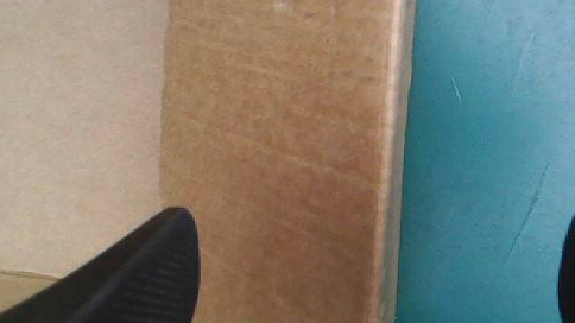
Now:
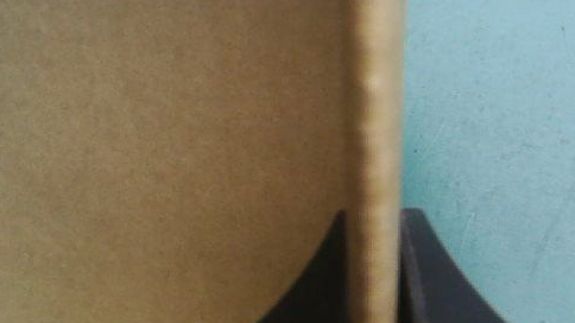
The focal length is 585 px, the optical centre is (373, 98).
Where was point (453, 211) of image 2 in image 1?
[502, 34]
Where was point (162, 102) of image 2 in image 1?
out of view
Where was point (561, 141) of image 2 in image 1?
out of view
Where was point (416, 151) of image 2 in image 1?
out of view
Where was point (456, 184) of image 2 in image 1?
out of view
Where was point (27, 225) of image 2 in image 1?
out of view
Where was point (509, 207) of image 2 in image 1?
out of view
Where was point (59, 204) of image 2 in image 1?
out of view
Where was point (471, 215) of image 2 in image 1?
[528, 37]
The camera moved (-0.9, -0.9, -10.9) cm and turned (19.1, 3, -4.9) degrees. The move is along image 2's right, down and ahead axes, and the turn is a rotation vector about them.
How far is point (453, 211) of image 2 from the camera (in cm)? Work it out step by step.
In image 1: (502, 34)
Lens distortion: small
With the camera's turn undone = (502, 34) rotated by (-19.1, -3, 4.9) degrees = (469, 241)
Disparity in y = 241 - 211 = 30 px
Pixels from centre = 241 - 98 = 143 px
Depth = (focal length × move down - pixels from centre × move ahead) / disparity = (585 × (-0.9) - 143 × (-10.9)) / 30 = (-526.5 - (-1558.7)) / 30 = 1032.2 / 30 = 34.4 cm
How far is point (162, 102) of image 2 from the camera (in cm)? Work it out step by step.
In image 1: out of view, so can't triangulate
Depth by eye ≈ 17.7 cm
